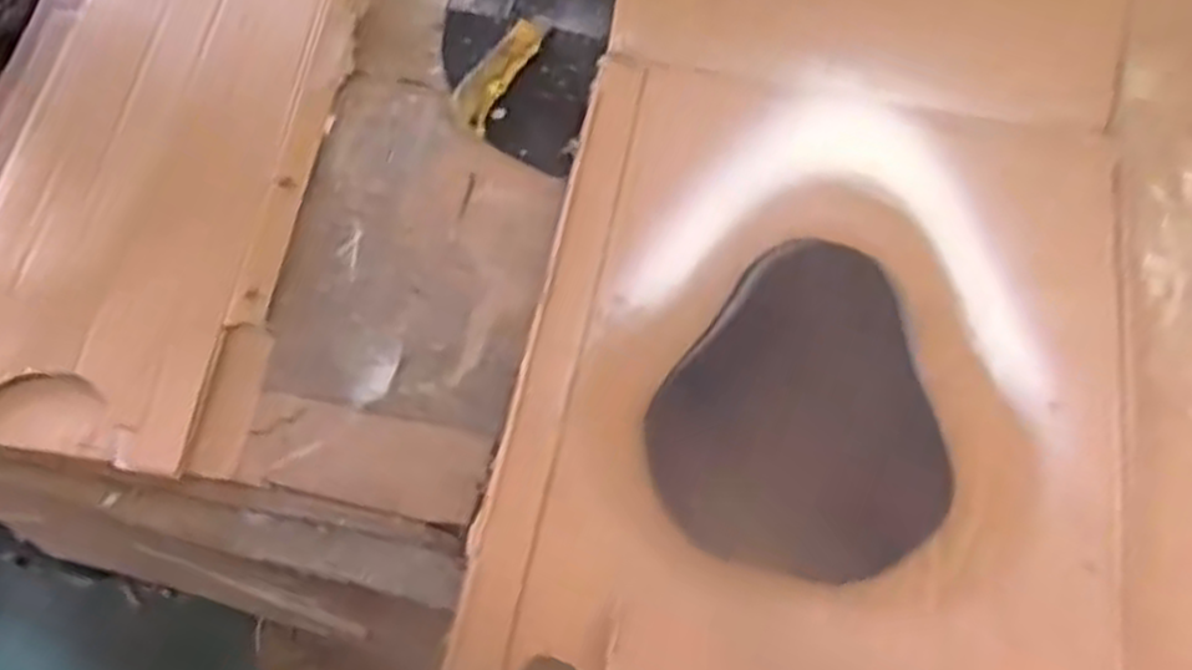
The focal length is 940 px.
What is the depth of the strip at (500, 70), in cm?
84.4
